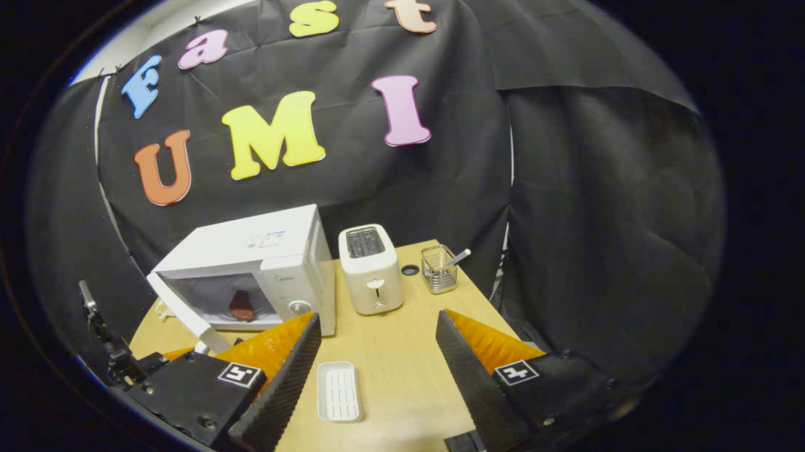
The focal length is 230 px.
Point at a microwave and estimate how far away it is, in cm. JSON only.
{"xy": [264, 249], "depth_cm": 40.1}
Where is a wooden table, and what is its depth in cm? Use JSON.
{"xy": [403, 366], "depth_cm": 36.7}
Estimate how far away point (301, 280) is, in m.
0.37
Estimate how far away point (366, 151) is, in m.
0.76
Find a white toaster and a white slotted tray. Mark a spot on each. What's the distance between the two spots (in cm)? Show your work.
White toaster: at (372, 267), depth ≈ 45.1 cm
White slotted tray: at (339, 391), depth ≈ 31.2 cm
Difference in the image plane ≈ 24.7 cm
Depth difference = 45.1 − 31.2 = 13.9 cm
Total distance = √(difference in the image plane² + depth difference²) = √(24.7² + 13.9²) = 28.3 cm
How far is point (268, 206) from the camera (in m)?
0.79
